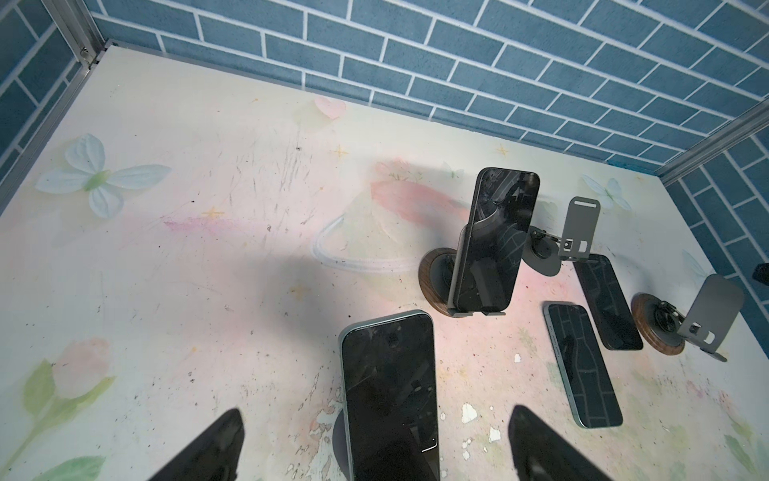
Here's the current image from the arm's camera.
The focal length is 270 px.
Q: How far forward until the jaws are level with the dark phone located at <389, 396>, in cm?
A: 6.9 centimeters
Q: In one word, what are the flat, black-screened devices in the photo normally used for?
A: Communication
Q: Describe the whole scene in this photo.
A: Several smartphones with dark screens are on a worn, pale tabletop decorated with faded flowers and a ringed planet, some of them held up by stands. Two more phones lie flat on the right, near empty stands. Blue walls with white lines enclose the table, and dark gripper fingers show at the bottom edge.
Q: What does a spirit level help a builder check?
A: It helps check whether a surface is perfectly horizontal or vertical.
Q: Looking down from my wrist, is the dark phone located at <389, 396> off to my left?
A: no
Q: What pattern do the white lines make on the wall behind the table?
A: They form a brick-like pattern of staggered rectangles.
